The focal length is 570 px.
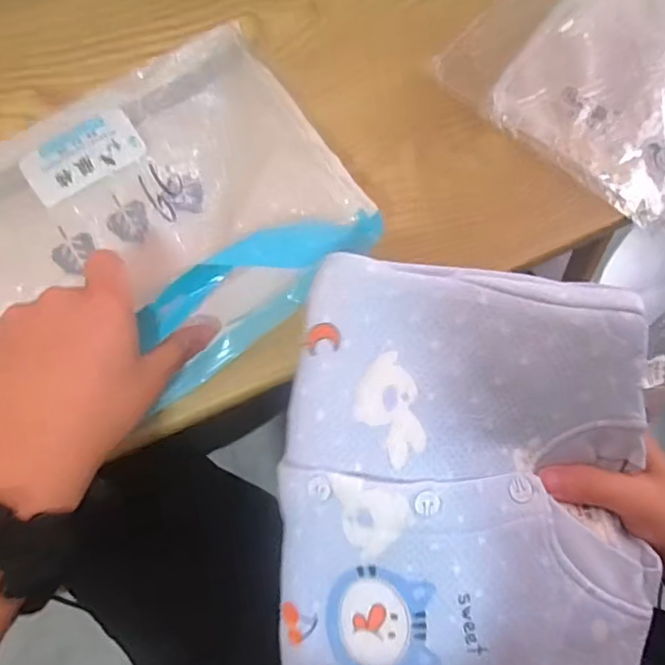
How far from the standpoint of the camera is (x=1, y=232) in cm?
43.5

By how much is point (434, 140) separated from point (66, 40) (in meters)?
0.303

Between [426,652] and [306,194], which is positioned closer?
[426,652]

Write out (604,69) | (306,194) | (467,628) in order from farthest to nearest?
(604,69), (306,194), (467,628)

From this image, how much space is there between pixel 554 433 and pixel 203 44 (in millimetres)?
388

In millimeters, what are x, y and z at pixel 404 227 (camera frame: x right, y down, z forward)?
(55, -74, 410)

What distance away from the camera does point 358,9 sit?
1.544 feet

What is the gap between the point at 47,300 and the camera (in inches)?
12.43

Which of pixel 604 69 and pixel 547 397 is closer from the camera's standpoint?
pixel 547 397

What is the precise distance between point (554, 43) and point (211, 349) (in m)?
0.348

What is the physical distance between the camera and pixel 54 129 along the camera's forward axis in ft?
1.473

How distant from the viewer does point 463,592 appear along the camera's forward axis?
0.896 feet

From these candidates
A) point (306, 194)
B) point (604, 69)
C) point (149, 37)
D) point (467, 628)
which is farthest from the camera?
point (149, 37)

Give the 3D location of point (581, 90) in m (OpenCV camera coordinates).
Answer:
(0.192, -0.184, 0.424)

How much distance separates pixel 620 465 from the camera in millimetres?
301

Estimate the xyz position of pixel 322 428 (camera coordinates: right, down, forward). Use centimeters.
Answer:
(-0.4, 5.2, 29.9)

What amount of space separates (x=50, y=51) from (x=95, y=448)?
35.9cm

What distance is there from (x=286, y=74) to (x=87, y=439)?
1.007 feet

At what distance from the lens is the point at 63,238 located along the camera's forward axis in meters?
0.435

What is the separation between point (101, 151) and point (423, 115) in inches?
9.30

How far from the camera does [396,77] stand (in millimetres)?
443

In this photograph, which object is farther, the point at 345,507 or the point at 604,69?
the point at 604,69

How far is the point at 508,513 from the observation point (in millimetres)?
280
